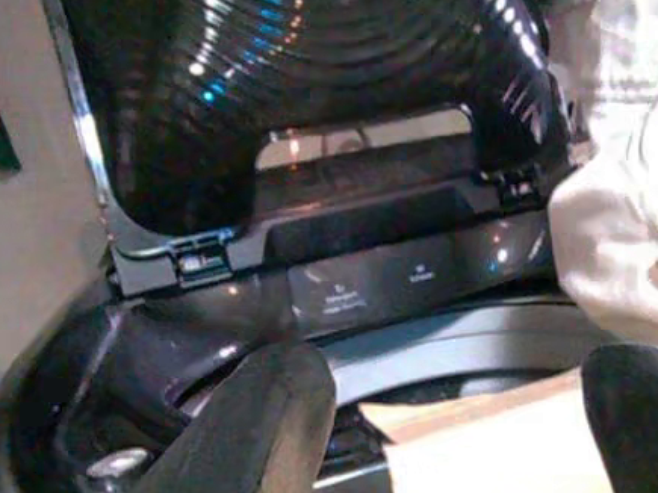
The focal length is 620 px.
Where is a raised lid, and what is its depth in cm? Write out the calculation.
Position in the image: (303, 65)
Edges: (88, 97), (527, 2)
Apparent size = sqrt((527 - 88)^2 + (97 - 2)^2) = 449 px
Real size ≈ 38.5 cm
Depth = focal length * real size / apparent size = 620 * 38.5 / 449 = 53.2 cm
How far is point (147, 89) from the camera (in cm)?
48.2
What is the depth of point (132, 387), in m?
0.437
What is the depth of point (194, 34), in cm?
48.0
